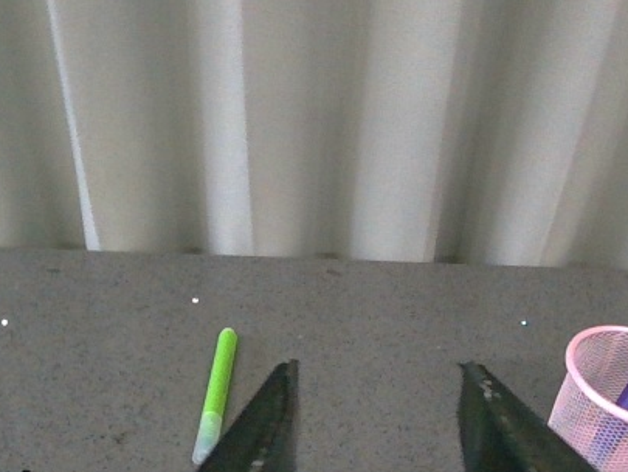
**What depth does the camera see the surface at [247, 246] at (centimeters)? Roughly is fine. Tell me briefly.**
Around 64 centimeters.

**I want to know how far the surface at [27, 159] is from the camera. Report lengths in centimeters. Roughly is fine. Tell me briefly.**
The surface at [27, 159] sits about 64 centimeters away.

**Which one's further back, the surface at [120, 229] or the surface at [289, 5]? Tell me briefly.**
My answer is the surface at [120, 229].

**How far away does the surface at [363, 41] sit from the point where this was shot (centimeters)? Roughly is fine. Tell me briefly.**
Around 56 centimeters.

**Distance of the surface at [385, 131] from the lens (centimeters)? Roughly is fine. Tell me briefly.**
The surface at [385, 131] sits about 59 centimeters away.

